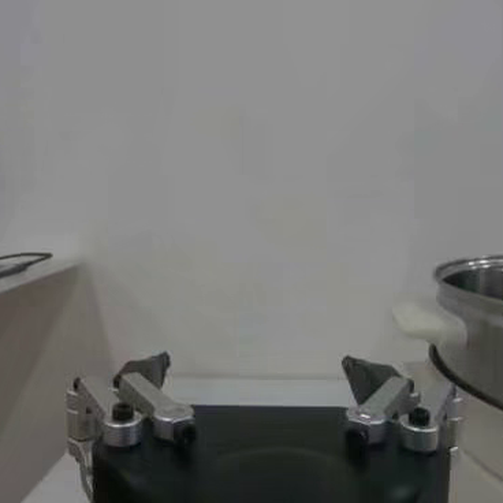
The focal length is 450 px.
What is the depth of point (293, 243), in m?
0.680
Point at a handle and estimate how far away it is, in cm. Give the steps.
Location: (428, 324)
Opposite edges: (393, 311), (466, 335)
Size in pixels = √((466 − 393)² + (335 − 311)²) = 77 px
Physical size ≈ 6.2 cm
Depth = focal length × physical size ÷ size in pixels = 450 × 6.2 ÷ 77 = 36.2 cm
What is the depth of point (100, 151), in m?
0.707
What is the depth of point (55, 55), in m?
0.699
